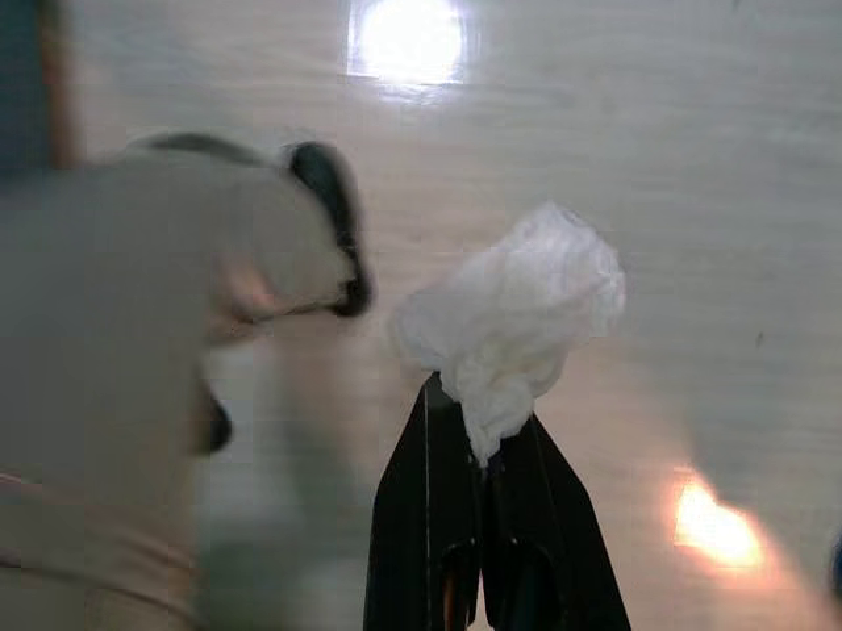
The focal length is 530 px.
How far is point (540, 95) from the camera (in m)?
0.555
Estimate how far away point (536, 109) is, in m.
0.557
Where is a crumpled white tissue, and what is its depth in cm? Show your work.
Position in the image: (513, 317)
Endpoints: (474, 256), (559, 374)
Span in pixels = √((559 - 474)² + (374 - 256)²) = 145 px
Real span ≈ 2.6 cm
Distance from the camera = focal length × real span / span in pixels = 530 × 2.6 / 145 = 9.5 cm
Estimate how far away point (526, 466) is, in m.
0.075
